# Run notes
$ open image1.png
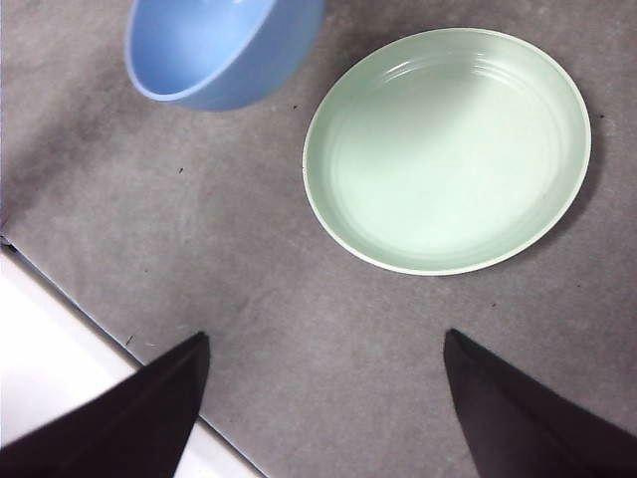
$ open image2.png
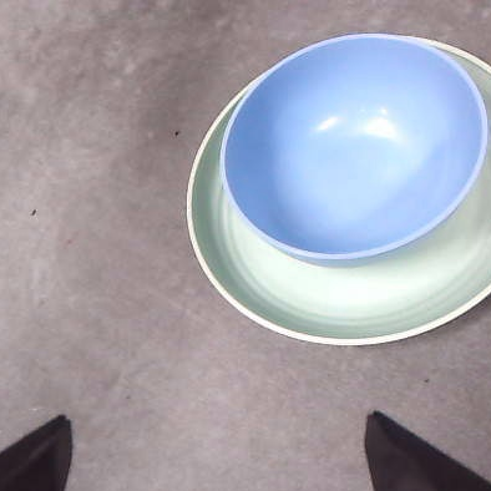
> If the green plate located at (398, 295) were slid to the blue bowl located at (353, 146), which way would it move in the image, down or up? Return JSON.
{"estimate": "up"}
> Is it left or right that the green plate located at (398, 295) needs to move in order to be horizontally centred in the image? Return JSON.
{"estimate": "left"}
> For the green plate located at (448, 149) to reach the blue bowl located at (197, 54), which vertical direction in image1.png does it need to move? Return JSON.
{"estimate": "up"}
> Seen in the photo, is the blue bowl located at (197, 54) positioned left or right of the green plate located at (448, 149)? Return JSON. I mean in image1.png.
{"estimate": "left"}
